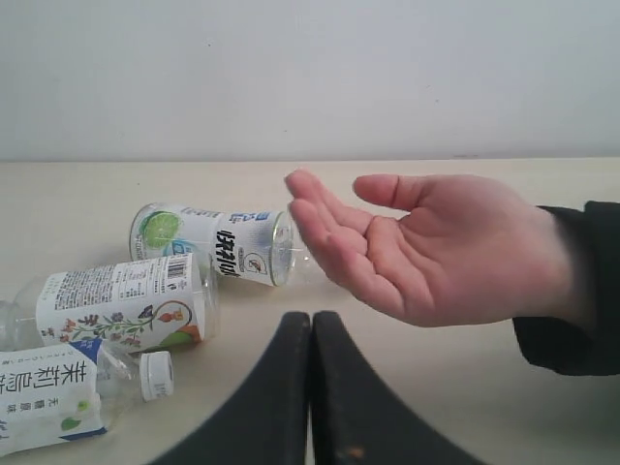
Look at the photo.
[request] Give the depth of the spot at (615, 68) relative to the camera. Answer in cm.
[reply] 60.9 centimetres
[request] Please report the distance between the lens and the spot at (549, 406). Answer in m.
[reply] 0.328 metres
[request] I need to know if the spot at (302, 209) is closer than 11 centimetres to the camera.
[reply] no
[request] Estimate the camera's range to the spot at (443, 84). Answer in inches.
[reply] 24.9 inches
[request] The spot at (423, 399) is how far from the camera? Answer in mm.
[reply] 338 millimetres
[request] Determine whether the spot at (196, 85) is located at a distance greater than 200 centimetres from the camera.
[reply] no
